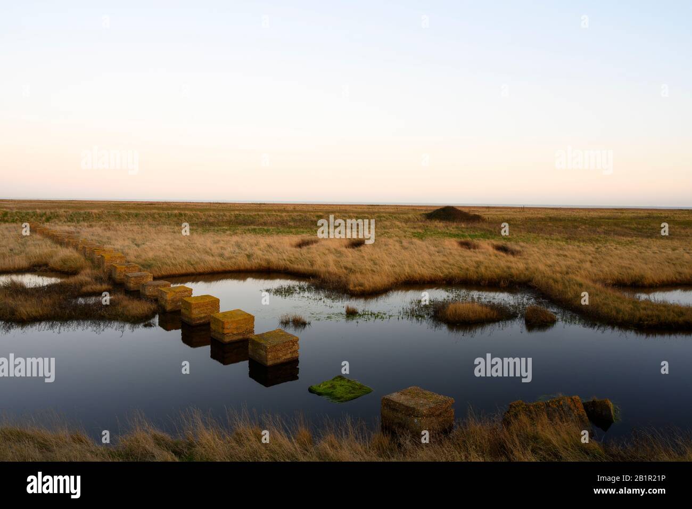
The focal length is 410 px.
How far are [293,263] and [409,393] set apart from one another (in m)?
15.8

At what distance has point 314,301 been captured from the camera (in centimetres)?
1518

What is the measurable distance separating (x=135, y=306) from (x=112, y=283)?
14.8ft

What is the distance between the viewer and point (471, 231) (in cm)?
4294

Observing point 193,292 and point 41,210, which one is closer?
point 193,292

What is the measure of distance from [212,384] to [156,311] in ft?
20.1

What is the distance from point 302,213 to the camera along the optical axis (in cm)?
7900

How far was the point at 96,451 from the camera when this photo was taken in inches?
207

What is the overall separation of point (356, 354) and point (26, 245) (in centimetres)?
2422

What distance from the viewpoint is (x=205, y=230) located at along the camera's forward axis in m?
39.4

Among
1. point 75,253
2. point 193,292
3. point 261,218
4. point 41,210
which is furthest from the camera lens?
point 41,210

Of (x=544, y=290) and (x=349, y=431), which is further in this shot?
(x=544, y=290)

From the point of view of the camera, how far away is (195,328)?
1191 cm

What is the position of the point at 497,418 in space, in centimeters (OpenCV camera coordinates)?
(255, 275, 693)

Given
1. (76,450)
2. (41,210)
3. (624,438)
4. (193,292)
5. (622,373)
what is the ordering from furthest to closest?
(41,210), (193,292), (622,373), (624,438), (76,450)

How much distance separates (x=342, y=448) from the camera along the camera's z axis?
214 inches

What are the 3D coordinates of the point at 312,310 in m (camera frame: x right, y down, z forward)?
(-1.12, 1.88, 13.94)

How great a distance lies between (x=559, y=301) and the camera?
50.7 feet

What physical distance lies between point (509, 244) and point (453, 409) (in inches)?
1014

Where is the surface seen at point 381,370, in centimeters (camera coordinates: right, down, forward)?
(78, 256, 905)

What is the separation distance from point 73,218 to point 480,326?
179 ft

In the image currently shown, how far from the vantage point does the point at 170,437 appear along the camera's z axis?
5.80m
